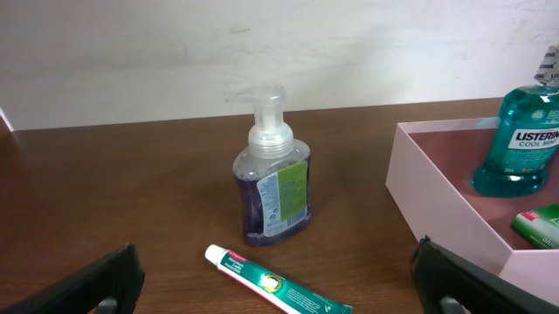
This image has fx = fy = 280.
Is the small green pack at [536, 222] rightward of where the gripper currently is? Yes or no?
Yes.
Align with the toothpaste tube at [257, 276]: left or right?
left
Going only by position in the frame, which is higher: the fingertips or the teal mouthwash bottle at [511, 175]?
The teal mouthwash bottle at [511, 175].
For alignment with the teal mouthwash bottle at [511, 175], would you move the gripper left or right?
right
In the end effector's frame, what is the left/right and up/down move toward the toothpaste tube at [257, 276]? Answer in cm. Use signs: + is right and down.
[-2.1, 13.8]
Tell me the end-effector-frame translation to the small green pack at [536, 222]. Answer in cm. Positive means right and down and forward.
[25.5, 10.9, 15.2]
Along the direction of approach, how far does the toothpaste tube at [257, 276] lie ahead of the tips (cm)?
11.2
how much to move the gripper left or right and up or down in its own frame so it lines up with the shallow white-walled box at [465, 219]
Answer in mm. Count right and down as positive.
[143, 66]
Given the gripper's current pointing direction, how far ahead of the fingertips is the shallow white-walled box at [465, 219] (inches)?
4.1
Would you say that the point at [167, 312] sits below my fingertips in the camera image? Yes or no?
Yes.
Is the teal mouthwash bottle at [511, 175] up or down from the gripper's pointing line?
down
